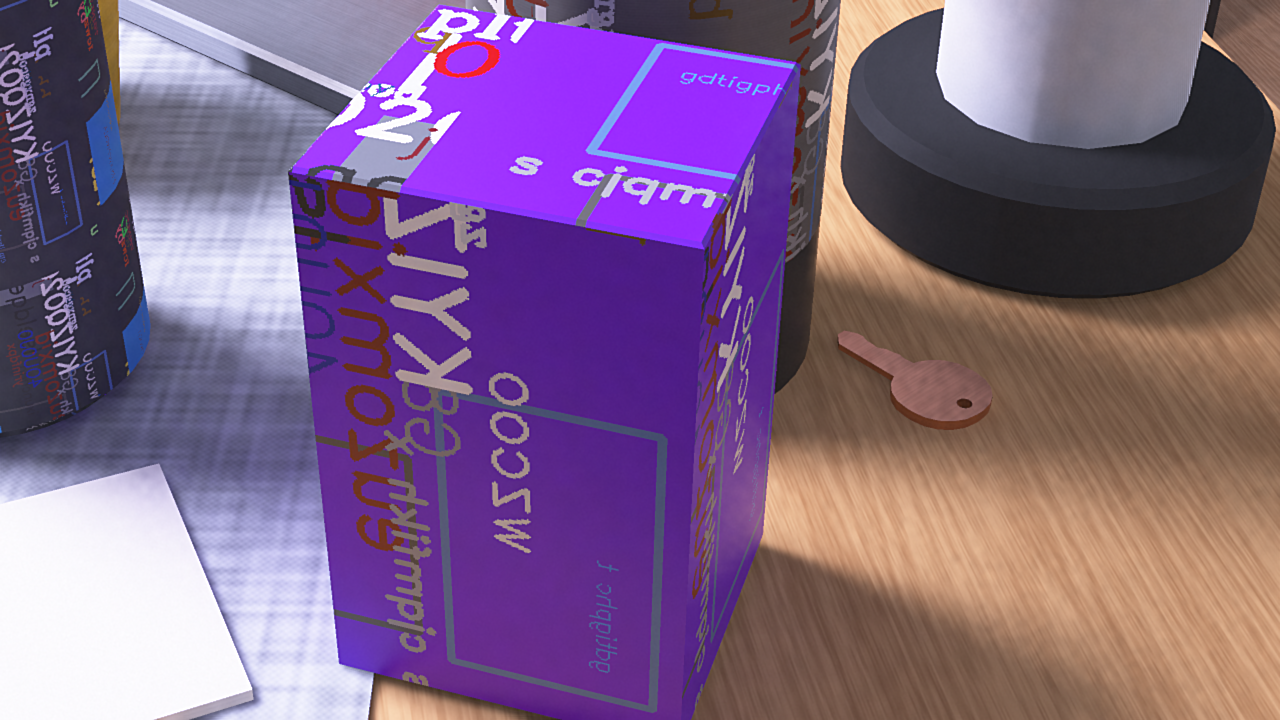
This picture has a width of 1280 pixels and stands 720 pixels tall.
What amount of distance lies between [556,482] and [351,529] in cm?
4.9

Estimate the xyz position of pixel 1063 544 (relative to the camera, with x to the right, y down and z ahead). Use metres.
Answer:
(0.098, 0.043, 0.437)

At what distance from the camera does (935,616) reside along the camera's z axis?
41.7 cm

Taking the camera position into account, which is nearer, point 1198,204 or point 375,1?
point 1198,204

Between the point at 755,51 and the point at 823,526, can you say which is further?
the point at 823,526

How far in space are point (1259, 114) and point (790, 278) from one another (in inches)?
6.37

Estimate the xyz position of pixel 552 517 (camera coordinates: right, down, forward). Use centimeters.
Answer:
(-1.6, 3.0, 35.5)

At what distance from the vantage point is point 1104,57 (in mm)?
498

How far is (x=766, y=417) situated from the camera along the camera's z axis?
15.96 inches

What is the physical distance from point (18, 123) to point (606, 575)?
165 millimetres

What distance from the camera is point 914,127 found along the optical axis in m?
0.522

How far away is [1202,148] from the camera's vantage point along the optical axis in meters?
0.516

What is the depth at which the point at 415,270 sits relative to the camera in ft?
1.085

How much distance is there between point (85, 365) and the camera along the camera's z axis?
45.3 cm

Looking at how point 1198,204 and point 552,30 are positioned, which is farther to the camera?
point 1198,204

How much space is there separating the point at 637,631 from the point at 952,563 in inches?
3.84

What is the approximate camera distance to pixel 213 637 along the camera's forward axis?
40.0 centimetres

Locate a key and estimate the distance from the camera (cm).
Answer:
(925, 385), 48.0 cm
